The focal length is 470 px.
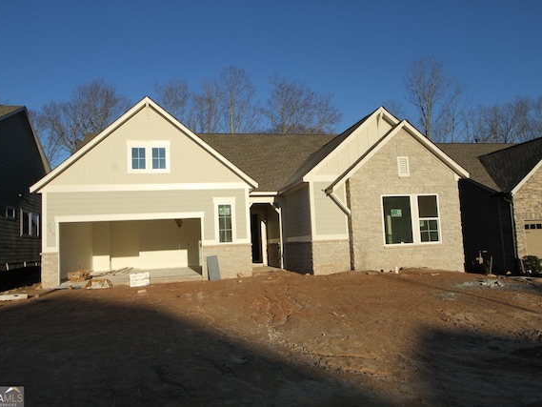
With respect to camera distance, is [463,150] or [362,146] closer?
[362,146]

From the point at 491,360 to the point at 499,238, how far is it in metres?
14.6

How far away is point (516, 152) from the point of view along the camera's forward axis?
2196 cm

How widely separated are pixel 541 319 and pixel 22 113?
832 inches

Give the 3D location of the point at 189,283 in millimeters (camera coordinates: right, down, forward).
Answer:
(-2694, 2631, 15536)

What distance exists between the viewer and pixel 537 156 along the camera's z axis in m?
20.3

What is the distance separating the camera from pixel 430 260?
1721cm

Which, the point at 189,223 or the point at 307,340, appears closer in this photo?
the point at 307,340

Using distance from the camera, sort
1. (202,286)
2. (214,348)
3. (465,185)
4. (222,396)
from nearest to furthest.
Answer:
(222,396), (214,348), (202,286), (465,185)

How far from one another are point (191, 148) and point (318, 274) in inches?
251

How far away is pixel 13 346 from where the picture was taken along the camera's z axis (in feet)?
25.4

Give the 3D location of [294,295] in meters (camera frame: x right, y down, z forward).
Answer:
(0.62, 2.40, 12.30)

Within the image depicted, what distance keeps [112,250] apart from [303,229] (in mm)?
9090

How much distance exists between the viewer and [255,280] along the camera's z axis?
15.5 meters

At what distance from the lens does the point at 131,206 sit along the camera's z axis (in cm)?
1634

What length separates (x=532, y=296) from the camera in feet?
37.9

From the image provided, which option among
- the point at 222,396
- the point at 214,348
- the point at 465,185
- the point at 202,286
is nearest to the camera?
the point at 222,396

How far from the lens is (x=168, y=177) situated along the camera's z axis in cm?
1672

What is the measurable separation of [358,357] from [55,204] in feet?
41.1

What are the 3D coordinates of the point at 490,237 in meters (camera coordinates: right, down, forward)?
(9.58, 1.50, 20.76)

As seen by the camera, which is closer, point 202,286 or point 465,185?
point 202,286

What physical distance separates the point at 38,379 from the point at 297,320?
5.00m

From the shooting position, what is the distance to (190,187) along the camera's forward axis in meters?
16.8
